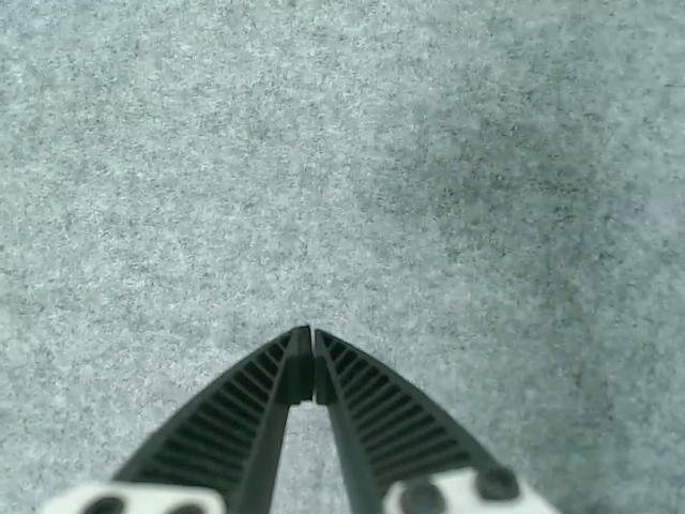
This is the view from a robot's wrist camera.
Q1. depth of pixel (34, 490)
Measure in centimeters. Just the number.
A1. 24.9

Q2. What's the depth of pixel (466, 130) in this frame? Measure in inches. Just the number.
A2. 9.2

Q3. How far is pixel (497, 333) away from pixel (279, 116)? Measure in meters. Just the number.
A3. 0.151

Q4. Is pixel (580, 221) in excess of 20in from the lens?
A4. No.

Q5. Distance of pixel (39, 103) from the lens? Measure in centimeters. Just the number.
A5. 24.4

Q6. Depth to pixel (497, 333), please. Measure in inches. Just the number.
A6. 9.3

